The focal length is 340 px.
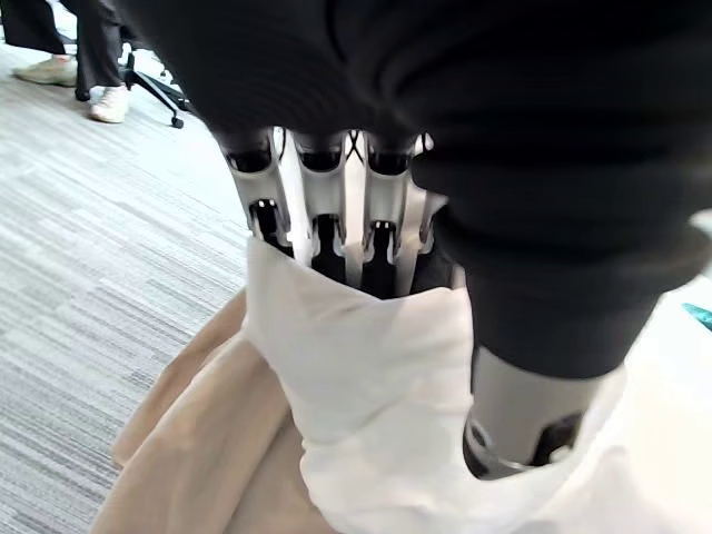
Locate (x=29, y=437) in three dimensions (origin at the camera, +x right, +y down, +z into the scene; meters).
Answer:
(-0.541, 0.258, 0.532)

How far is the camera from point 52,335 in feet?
2.21

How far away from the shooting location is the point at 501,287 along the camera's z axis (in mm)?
55

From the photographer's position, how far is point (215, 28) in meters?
0.05

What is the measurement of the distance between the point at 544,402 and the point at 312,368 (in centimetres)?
7.7

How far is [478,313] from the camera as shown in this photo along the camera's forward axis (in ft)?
0.20

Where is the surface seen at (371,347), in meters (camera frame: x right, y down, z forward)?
(0.001, 0.023, 0.110)

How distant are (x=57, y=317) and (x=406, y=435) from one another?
0.89m

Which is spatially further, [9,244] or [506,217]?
[9,244]

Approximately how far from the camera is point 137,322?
0.79m

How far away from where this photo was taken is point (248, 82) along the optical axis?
0.186ft

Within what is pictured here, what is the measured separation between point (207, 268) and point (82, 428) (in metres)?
0.55

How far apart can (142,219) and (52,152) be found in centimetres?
41.7

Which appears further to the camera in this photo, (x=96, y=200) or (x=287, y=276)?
(x=96, y=200)

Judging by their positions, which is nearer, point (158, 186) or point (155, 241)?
point (155, 241)

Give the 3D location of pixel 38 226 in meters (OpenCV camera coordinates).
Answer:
(-0.847, -0.130, 0.865)

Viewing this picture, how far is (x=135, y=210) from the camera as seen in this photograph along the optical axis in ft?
3.60

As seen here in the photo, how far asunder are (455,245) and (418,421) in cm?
8.4

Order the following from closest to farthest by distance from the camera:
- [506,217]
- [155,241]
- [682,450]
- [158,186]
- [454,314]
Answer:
[506,217], [454,314], [682,450], [155,241], [158,186]

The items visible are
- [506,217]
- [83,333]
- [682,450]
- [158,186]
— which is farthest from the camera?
[158,186]

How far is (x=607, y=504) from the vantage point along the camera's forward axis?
14.4 centimetres

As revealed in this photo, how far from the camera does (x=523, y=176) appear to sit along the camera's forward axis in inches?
1.59

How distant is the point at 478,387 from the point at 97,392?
0.80m
